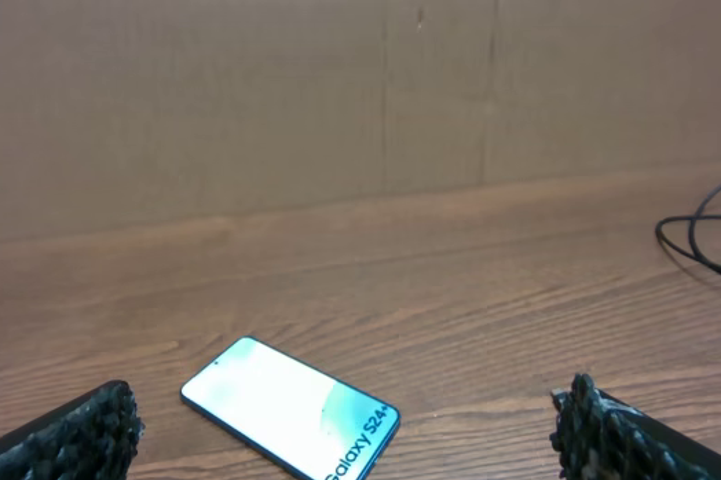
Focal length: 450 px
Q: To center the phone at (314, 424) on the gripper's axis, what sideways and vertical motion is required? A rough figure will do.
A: It's 3 cm to the left and 17 cm down.
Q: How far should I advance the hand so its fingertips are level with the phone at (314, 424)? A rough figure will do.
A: It's 15 cm.
